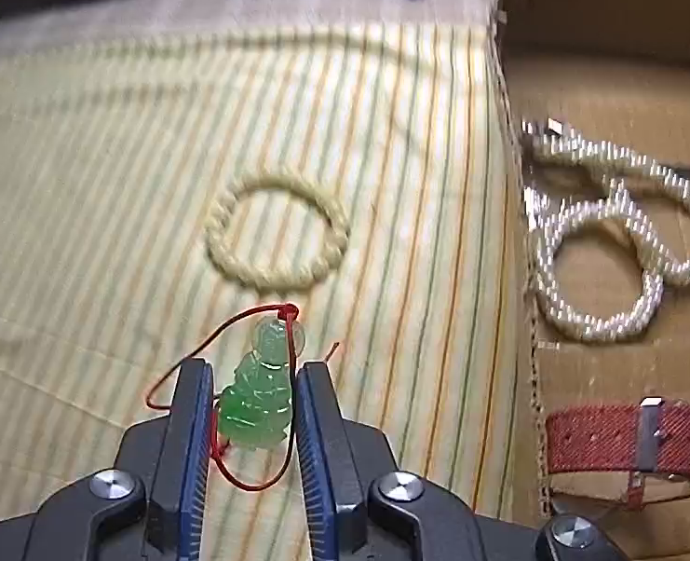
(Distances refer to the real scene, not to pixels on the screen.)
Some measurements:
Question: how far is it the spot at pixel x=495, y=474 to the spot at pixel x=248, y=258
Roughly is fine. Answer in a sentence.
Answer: Going straight from the spot at pixel x=495, y=474 to the spot at pixel x=248, y=258 covers 13 centimeters.

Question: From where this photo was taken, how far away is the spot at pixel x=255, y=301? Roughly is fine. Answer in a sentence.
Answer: The depth of the spot at pixel x=255, y=301 is 22 centimeters.

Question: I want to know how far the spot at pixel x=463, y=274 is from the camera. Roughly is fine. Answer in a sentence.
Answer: The picture puts the spot at pixel x=463, y=274 at a depth of 22 centimeters.

